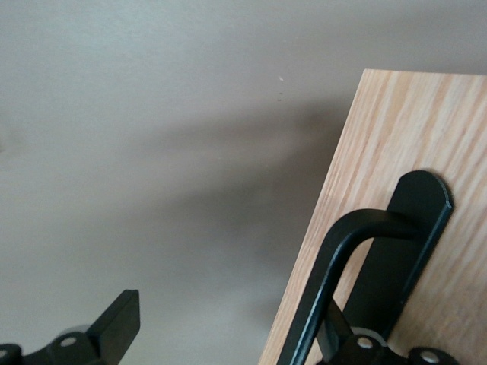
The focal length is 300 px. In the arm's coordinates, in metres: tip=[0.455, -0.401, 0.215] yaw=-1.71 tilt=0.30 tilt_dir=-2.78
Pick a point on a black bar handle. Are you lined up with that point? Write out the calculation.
Black bar handle: pixel (335, 266)
Going straight down, the gripper lands at: (207, 159)
Gap right in the image ≈ 0.044 m
Gap up in the image ≈ 0.035 m (measured in the arm's xy plane; from this camera angle, the point appears below the landing spot)
Image right, in the arm's axes = (cos(yaw), sin(yaw)) = (cos(-1.71), sin(-1.71)) = (-0.139, -0.990)
Image up, in the arm's axes = (-sin(yaw), cos(yaw)) = (0.990, -0.139)
Move = gap right × image right + gap up × image up = 0.044 × (-0.139, -0.990) + 0.035 × (0.990, -0.139) = (0.029, -0.048) m
Target = tip + move = (0.455, -0.401) + (0.029, -0.048) = (0.484, -0.449) m
Length of the move = √(0.029² + (-0.048)²) = 0.056 m
Lined up (within 0.02 m)? 0.056 ≥ 0.02, so no
